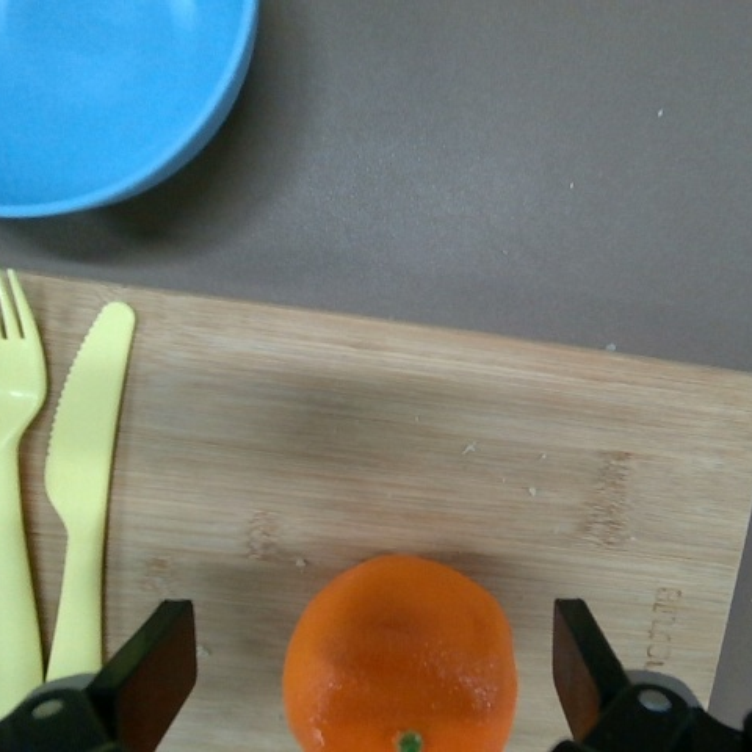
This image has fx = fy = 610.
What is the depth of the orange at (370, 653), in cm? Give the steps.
Physical span ≈ 7.0 cm
Endpoints: (287, 653), (513, 653)
Span in pixels = 513 - 287 = 226 px
Distance from the camera = focal length * physical span / span in pixels = 610 * 7.0 / 226 = 18.9 cm
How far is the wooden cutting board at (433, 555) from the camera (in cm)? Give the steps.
Physical span ≈ 25.9 cm
Endpoints: (27, 502), (731, 594)
Span in pixels = sqrt((731 - 27)^2 + (594 - 502)^2) = 710 px
Distance from the camera = focal length * physical span / span in pixels = 610 * 25.9 / 710 = 22.3 cm
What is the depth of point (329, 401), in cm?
21.2
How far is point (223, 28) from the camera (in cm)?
18.0
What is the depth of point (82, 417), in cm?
20.5
